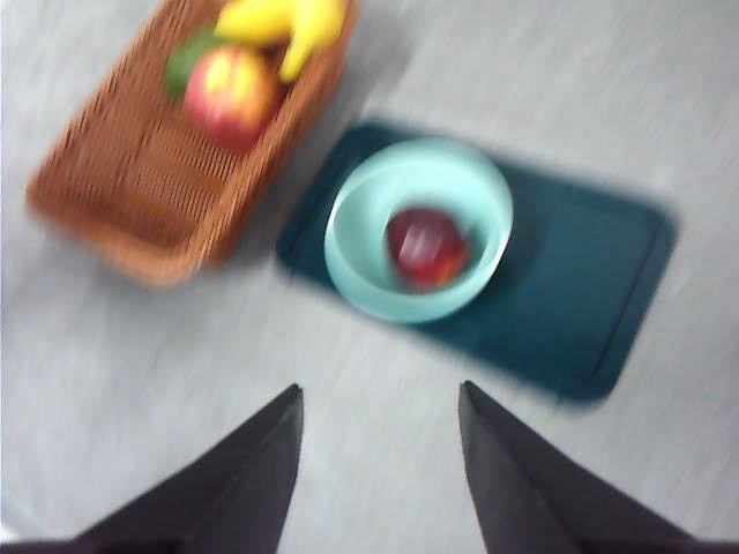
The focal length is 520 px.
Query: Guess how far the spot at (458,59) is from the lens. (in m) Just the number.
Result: 0.455
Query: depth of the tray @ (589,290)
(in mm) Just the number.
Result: 354
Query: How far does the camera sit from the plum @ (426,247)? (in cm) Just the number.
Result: 33.4
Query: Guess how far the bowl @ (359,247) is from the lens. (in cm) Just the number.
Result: 37.2
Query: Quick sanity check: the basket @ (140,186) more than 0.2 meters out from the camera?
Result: Yes
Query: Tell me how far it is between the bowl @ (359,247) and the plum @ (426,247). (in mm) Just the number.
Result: 58
